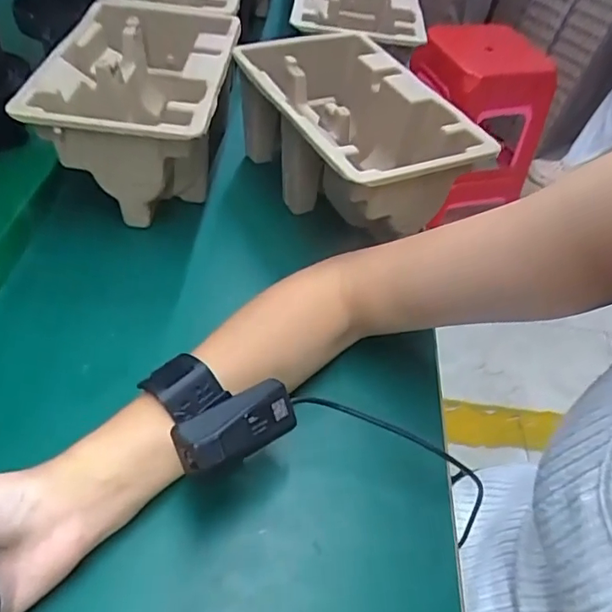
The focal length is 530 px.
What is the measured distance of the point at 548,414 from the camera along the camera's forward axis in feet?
4.007

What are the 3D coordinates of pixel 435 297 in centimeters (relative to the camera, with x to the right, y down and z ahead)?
(8.6, -0.5, 35.1)

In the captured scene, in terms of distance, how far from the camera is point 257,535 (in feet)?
1.049

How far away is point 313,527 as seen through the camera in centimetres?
33.0

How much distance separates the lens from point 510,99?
1246 mm

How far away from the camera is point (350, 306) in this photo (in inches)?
14.45

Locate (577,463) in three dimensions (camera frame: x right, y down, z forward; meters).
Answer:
(0.133, 0.077, 0.259)

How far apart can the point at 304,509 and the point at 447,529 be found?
0.297 feet

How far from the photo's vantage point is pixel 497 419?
121.1 centimetres

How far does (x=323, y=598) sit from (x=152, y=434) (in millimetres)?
137

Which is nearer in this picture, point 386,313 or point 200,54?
point 386,313

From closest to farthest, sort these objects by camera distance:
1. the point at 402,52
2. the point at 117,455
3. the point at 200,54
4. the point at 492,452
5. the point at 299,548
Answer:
the point at 117,455, the point at 299,548, the point at 200,54, the point at 402,52, the point at 492,452

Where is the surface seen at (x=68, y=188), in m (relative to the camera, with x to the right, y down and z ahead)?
(-0.231, -0.114, 0.515)

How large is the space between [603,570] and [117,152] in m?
0.398

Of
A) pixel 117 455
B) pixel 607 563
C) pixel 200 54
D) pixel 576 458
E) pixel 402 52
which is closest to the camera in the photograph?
pixel 607 563

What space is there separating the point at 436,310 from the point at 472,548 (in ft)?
0.628

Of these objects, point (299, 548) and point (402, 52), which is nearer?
point (299, 548)

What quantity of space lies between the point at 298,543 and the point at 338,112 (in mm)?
324

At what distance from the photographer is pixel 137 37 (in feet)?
1.652

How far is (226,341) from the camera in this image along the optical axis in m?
0.354

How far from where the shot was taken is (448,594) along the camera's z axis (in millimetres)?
310

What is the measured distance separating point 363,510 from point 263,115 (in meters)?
0.342

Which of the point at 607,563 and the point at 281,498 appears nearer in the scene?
the point at 607,563
